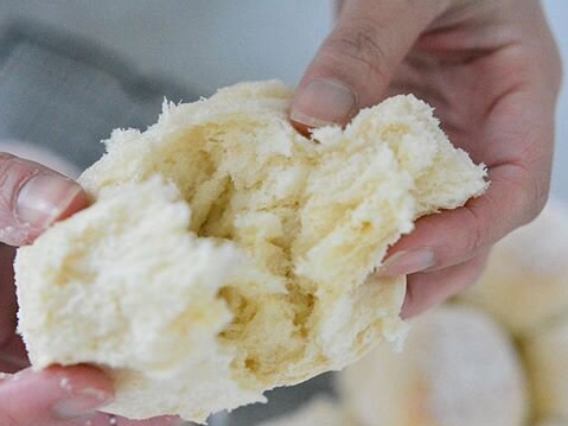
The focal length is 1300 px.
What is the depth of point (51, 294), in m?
0.31
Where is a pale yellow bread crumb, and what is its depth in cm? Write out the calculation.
Pixel: (248, 242)
Opposite edges: (24, 338), (461, 153)
Apparent span = √((461 - 24)² + (338 - 153)²) = 475 px
Actual span ≈ 12.0 cm
Depth = focal length × actual span / apparent span = 1300 × 12.0 / 475 = 32.8 cm
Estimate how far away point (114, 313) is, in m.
0.31
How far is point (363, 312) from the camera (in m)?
0.34
